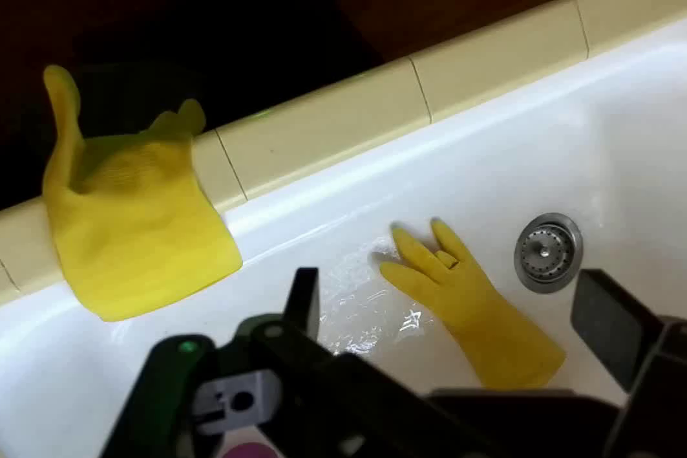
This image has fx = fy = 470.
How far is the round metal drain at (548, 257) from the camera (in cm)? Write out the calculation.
Real size ≈ 11.0 cm
Edges: (548, 213), (548, 292)
Size in the image = 292 − 213 = 79 px
Depth = focal length × real size / size in the image = 470 × 11.0 / 79 = 65.4 cm
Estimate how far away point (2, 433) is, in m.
0.343
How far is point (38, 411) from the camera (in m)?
0.373
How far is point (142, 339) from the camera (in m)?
0.506
